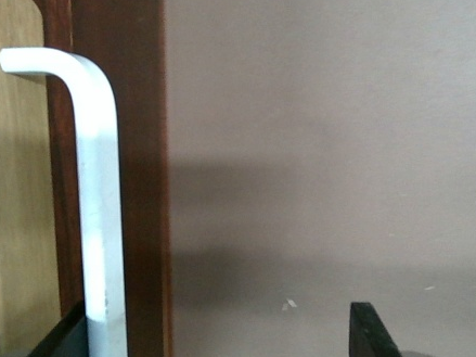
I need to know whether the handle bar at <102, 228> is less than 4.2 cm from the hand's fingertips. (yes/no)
no
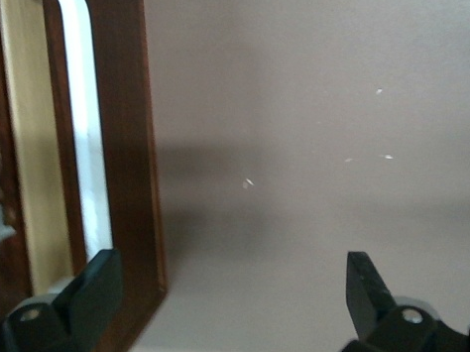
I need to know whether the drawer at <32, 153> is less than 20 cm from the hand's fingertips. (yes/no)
yes
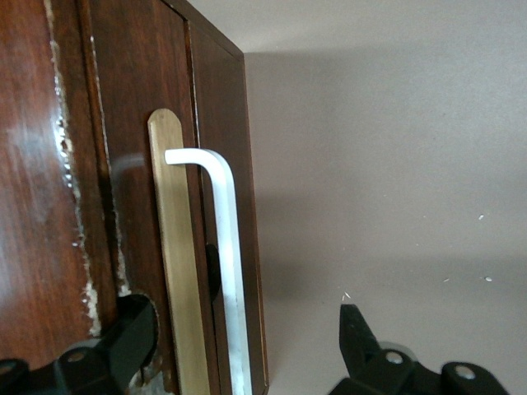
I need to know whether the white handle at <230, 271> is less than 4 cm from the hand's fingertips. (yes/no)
yes
